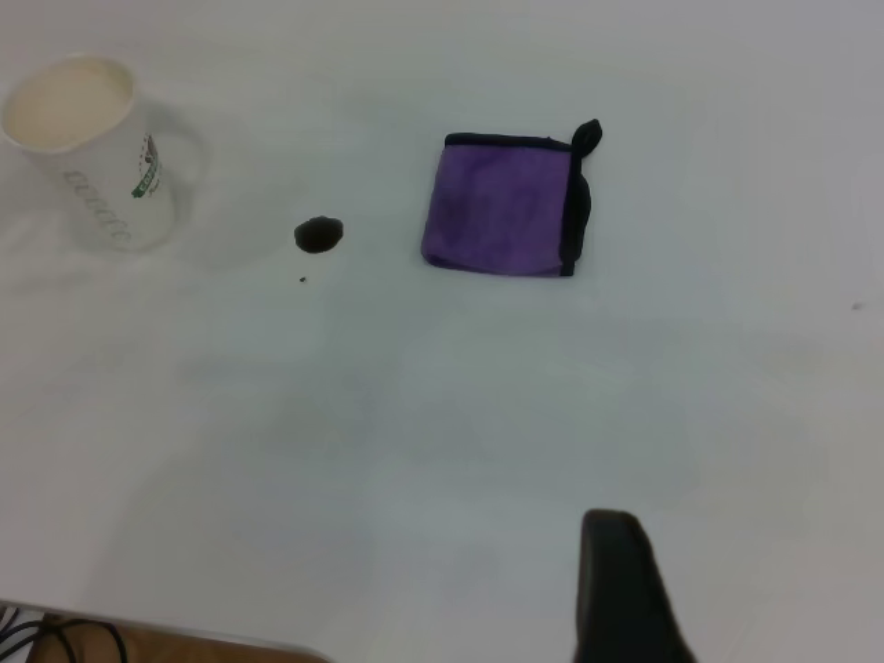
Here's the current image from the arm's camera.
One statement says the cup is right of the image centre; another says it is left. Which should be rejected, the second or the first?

the first

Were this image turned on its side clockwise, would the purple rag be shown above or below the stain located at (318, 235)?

below

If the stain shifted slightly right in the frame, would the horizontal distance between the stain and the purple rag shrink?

yes

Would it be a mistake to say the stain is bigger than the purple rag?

yes

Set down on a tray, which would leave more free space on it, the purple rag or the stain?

the stain

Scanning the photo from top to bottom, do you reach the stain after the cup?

yes

